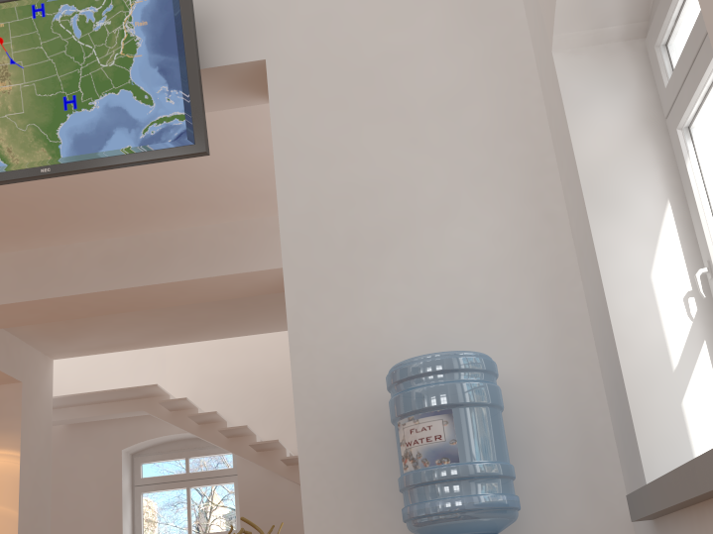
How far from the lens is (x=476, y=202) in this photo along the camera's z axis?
11.4 feet

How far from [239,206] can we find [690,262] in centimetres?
362

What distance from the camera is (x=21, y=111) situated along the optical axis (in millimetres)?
3657

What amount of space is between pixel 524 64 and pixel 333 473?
6.01 feet

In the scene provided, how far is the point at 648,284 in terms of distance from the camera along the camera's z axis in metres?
2.98

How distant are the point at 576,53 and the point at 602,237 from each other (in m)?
0.74

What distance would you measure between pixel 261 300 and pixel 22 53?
4405 millimetres

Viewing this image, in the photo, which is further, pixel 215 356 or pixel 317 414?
pixel 215 356

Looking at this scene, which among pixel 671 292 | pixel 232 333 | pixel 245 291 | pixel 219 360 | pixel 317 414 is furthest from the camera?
pixel 219 360

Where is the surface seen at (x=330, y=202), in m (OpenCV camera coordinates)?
(-0.10, -0.26, 3.53)

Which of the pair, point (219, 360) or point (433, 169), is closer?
point (433, 169)

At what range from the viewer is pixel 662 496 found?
2344 millimetres

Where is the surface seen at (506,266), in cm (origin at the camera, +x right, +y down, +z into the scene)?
(57, 0, 337)

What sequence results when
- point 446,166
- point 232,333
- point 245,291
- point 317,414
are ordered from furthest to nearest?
point 232,333
point 245,291
point 446,166
point 317,414

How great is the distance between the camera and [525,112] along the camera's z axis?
142 inches

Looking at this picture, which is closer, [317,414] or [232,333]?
[317,414]

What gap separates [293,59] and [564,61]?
45.5 inches

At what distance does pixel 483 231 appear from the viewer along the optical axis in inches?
135

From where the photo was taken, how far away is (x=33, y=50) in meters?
3.68

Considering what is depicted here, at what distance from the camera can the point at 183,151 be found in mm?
3589

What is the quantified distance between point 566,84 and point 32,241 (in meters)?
4.27

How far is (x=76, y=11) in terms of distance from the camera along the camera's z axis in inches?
145

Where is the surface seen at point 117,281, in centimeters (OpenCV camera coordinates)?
(-169, 11, 617)
